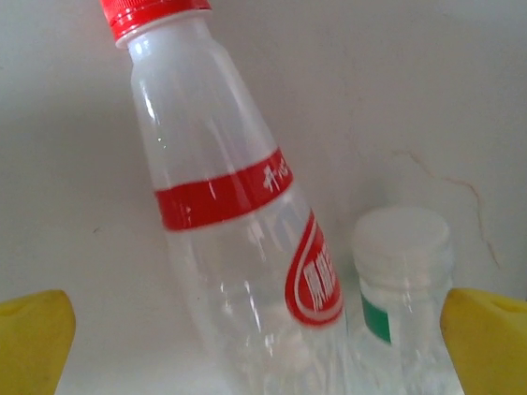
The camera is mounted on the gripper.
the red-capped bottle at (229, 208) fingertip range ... 2.7 cm.
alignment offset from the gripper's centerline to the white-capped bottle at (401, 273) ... 5.9 cm right; 2.9 cm down.
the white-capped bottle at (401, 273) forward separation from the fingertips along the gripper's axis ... 4.5 cm.
